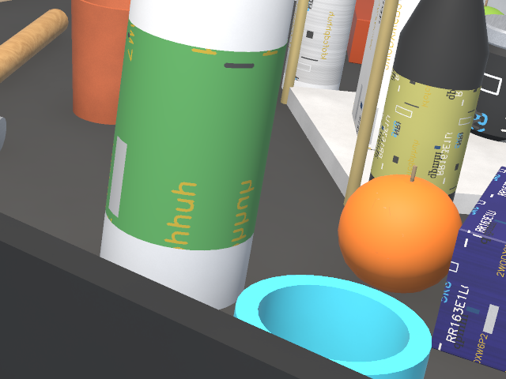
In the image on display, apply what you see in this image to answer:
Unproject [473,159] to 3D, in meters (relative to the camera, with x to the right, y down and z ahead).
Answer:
(0.178, -0.025, 0.936)

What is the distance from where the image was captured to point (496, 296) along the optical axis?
25.19 inches

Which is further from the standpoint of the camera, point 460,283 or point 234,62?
point 460,283

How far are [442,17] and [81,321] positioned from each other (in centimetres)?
37.6

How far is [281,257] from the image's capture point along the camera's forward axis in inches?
29.33

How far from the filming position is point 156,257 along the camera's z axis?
25.31 inches

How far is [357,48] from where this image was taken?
3.961 ft

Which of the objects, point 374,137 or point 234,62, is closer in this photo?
point 234,62

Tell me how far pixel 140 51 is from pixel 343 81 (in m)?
0.55

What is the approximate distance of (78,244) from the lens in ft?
2.35

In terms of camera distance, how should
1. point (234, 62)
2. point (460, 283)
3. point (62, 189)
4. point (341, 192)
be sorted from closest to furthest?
point (234, 62) → point (460, 283) → point (62, 189) → point (341, 192)

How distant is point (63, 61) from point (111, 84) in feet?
0.56

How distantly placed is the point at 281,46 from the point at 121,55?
29.8 cm

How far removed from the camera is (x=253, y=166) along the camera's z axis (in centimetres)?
64.1

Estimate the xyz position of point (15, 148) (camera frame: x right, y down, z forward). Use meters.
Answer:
(-0.173, -0.030, 0.846)

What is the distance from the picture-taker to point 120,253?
655 mm

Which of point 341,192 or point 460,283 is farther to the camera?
point 341,192

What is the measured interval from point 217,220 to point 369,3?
689 mm

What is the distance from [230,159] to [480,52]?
0.21m

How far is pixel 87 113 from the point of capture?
3.023 ft

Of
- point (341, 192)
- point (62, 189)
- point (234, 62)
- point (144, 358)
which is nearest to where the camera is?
point (144, 358)

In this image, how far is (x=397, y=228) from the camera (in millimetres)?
684

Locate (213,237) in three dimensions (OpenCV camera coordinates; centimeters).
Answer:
(-2.2, 2.6, 64.2)
